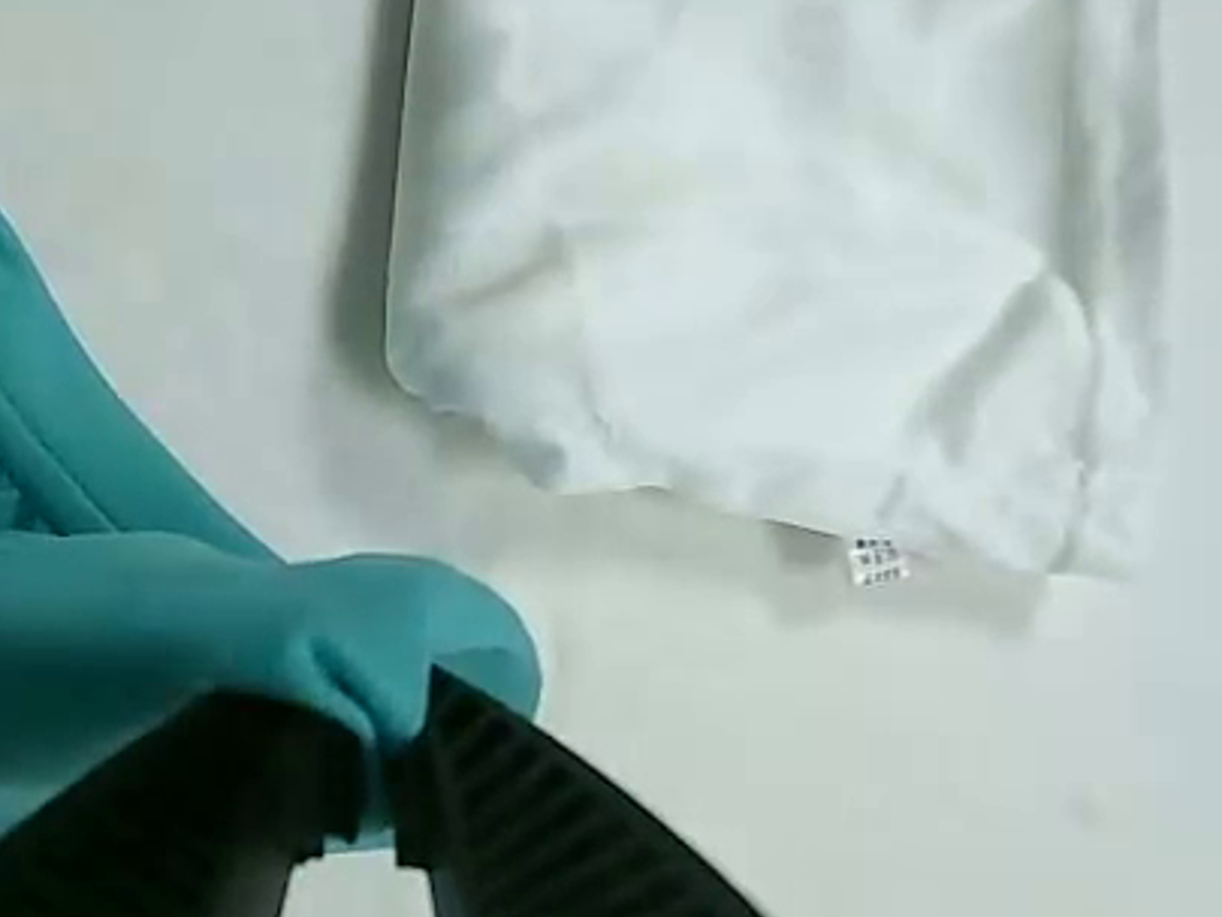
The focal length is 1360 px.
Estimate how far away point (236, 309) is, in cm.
24.8
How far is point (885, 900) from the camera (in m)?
0.26
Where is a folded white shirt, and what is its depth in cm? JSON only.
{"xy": [770, 282], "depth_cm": 25.2}
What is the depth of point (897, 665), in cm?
26.7
